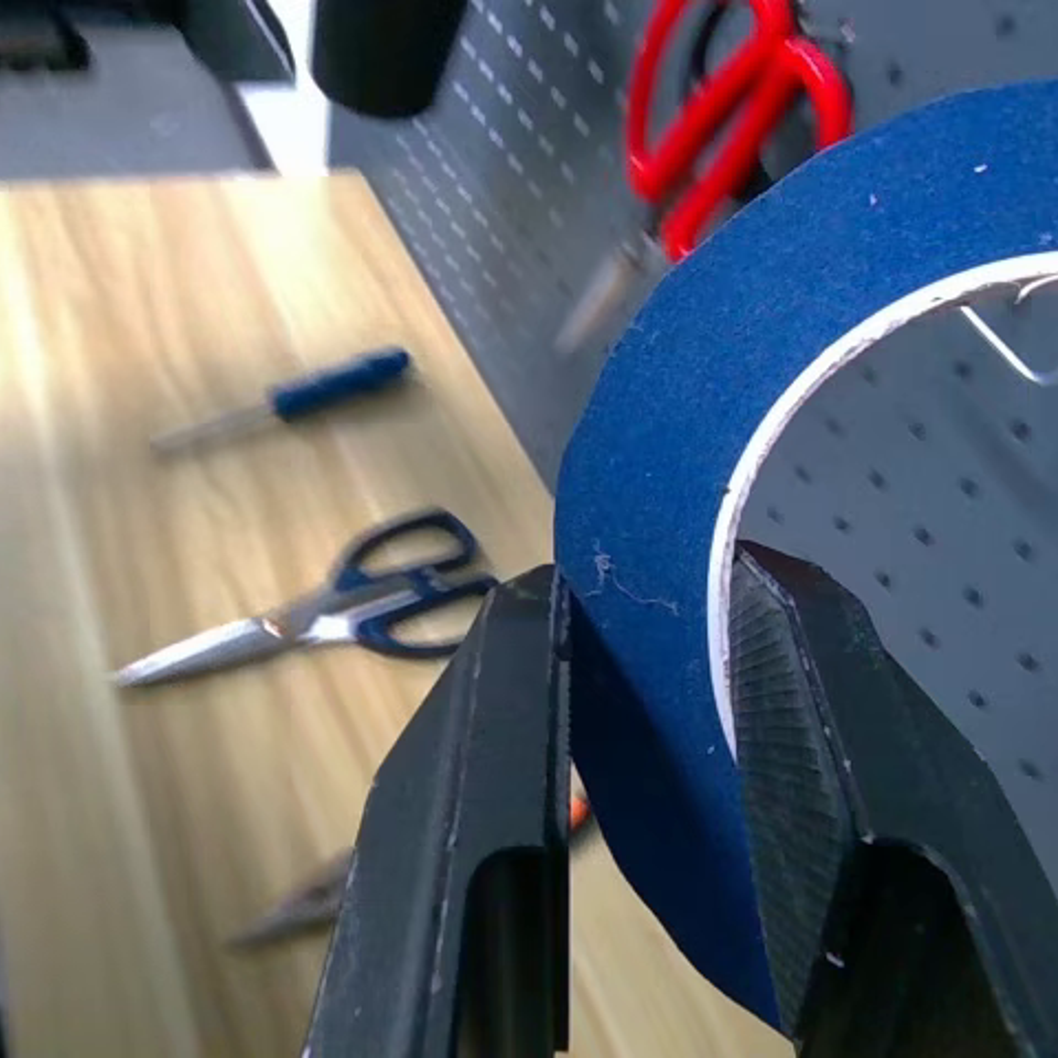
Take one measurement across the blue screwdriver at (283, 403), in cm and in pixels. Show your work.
Physical span ≈ 15.0 cm
Edge pixels: (153, 448), (409, 361)
Span in the image = √((409 − 153)² + (448 − 361)²) = 270 px
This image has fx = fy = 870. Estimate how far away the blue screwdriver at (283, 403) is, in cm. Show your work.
Distance from the camera = focal length × physical span ÷ span in the image = 870 × 15.0 ÷ 270 = 48.3 cm
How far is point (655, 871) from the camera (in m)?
0.092
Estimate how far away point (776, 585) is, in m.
0.086
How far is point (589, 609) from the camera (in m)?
0.096
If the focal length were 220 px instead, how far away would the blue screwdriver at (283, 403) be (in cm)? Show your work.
Distance from the camera = focal length × physical span ÷ span in the image = 220 × 15.0 ÷ 270 = 12.2 cm
